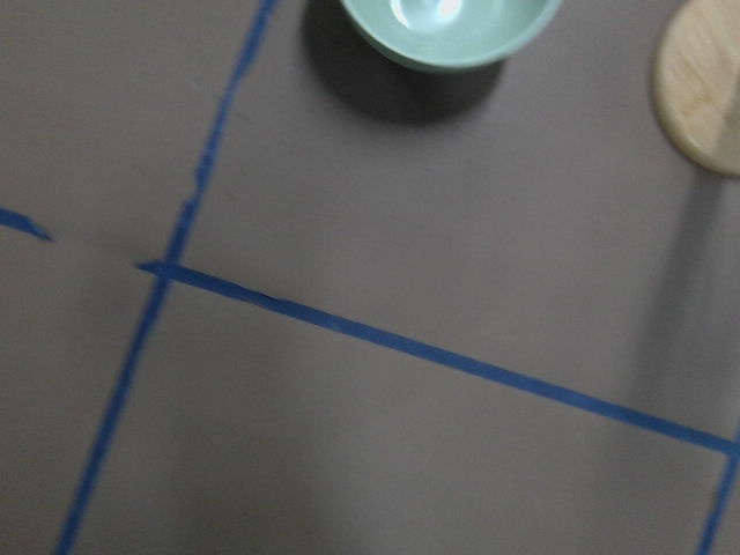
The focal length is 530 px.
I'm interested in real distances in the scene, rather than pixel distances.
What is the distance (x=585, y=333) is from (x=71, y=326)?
32.7cm

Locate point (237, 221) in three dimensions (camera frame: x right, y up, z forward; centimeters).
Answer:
(-8.4, 3.4, 33.6)

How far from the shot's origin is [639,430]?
35.5 cm

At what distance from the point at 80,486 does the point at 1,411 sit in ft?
0.22

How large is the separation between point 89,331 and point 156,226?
77 mm

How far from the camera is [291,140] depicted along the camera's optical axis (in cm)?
33.8

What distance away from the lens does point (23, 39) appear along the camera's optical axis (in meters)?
0.33

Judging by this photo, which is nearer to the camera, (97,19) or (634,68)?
(97,19)

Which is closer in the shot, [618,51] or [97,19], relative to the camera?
[97,19]

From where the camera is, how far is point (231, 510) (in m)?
0.34

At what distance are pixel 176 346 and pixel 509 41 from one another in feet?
0.90

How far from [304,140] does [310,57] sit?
0.173 ft

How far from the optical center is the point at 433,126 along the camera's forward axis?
34.3 cm

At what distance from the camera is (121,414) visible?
0.33m

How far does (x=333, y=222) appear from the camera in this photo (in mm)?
340

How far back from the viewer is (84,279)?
0.33m

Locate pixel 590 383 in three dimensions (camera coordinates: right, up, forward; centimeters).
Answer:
(14.4, -7.1, 35.2)

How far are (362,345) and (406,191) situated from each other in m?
0.10

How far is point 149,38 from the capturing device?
1.086ft

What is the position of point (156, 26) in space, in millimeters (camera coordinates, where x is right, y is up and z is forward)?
(-133, 155, 331)
